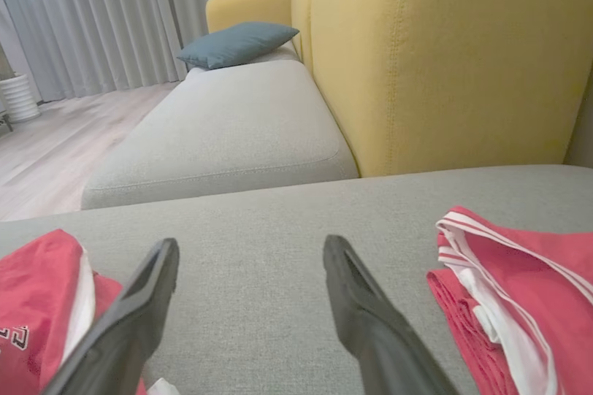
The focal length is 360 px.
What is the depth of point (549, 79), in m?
0.492
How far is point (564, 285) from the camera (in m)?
0.231
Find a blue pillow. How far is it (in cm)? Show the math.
Position in the image: (234, 45)
Edges: (186, 62), (289, 26)
Apparent size = √((289 - 186)² + (62 - 26)²) = 109 px
True size ≈ 53.2 cm
Depth = focal length × true size / apparent size = 360 × 53.2 / 109 = 175.7 cm
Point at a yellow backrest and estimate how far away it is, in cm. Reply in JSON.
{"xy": [445, 21], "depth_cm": 46.8}
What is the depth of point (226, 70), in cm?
151.5
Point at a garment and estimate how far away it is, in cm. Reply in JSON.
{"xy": [578, 309], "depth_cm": 21.7}
